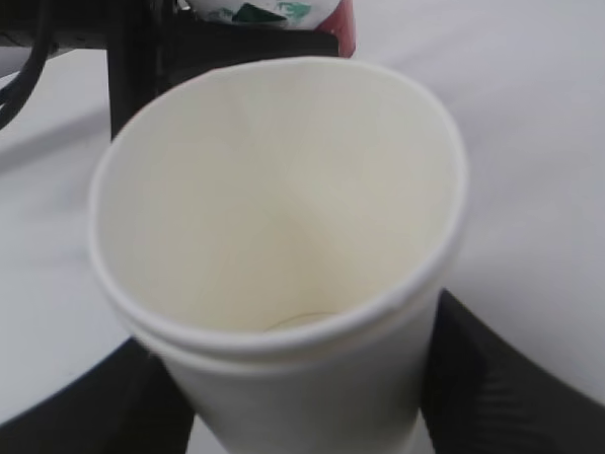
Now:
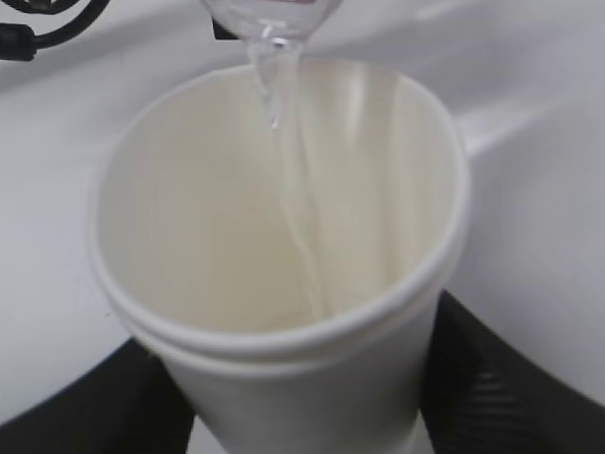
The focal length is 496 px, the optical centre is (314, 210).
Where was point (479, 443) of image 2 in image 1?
on the gripper
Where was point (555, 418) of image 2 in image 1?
on the gripper
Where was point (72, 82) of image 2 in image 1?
[39, 167]
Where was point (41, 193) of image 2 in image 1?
[6, 269]
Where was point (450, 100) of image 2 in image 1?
hidden
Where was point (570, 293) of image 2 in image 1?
[504, 294]
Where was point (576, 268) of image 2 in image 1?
[509, 272]
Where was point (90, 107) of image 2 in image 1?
[56, 187]
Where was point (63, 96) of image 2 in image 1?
[30, 180]
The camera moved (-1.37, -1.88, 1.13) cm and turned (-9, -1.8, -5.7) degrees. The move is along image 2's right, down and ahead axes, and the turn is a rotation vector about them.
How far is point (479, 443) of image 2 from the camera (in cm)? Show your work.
Same point in image 1: it moves with the camera, so can't triangulate
Estimated depth: about 8.0 cm
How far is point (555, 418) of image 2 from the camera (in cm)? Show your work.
Same point in image 1: it moves with the camera, so can't triangulate
Estimated depth: about 6.8 cm
